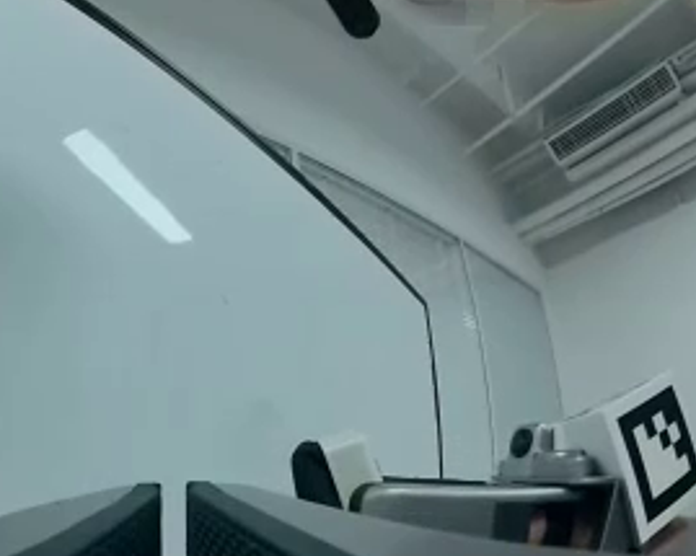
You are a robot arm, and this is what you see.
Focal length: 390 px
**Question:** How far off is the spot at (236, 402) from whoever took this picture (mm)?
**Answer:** Roughly 346 mm

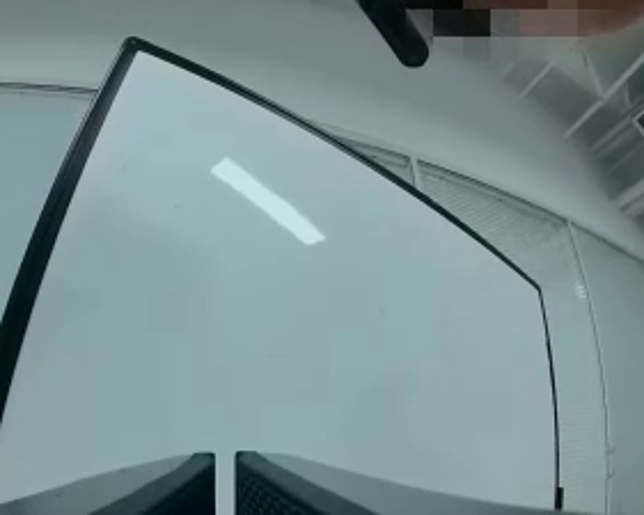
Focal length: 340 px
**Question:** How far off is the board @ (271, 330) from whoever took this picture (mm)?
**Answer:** Roughly 351 mm

